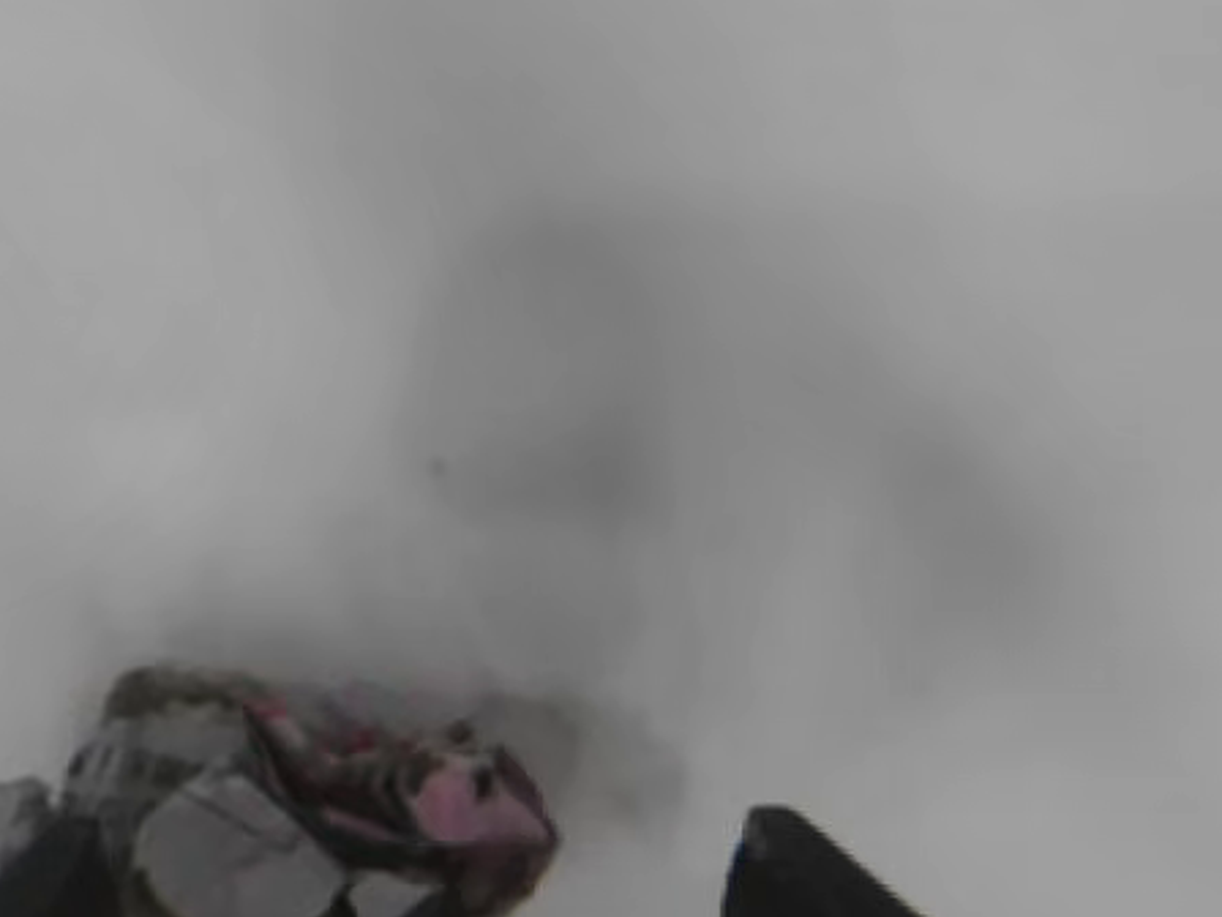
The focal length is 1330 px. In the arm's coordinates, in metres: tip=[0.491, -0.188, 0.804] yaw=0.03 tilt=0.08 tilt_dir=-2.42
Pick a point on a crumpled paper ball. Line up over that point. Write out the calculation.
Crumpled paper ball: at (268, 885)
Where the gripper would land: (410, 852)
Error right in the image ≈ -0.012 m
Error up in the image ≈ -0.001 m
Image right, in the arm's axes = (cos(yaw), sin(yaw)) = (cos(0.03), sin(0.03)) = (1.000, 0.030)
Image up, in the arm's axes = (-sin(yaw), cos(yaw)) = (-0.030, 1.000)
Move = error right × image right + error up × image up = -0.012 × (1.000, 0.030) + (-0.001) × (-0.030, 1.000) = (-0.012, -0.001) m
New position = tip + move = (0.491, -0.188) + (-0.012, -0.001) = (0.479, -0.189) m
Distance to move = √((-0.012)² + (-0.001)²) = 0.012 m
Already lined up (within 0.02 m)? 0.012 < 0.02, so yes
